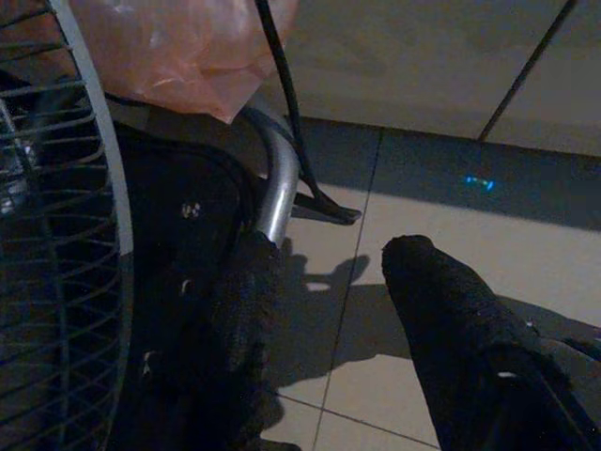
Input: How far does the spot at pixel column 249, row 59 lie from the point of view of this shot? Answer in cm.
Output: 23.4
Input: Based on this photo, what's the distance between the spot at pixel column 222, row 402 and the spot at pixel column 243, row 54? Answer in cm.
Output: 21.2
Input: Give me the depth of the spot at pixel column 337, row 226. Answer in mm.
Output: 659
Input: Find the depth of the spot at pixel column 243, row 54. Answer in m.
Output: 0.227
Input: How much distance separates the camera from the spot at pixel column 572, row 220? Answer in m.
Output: 0.592
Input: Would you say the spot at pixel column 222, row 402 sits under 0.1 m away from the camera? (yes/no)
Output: Yes.
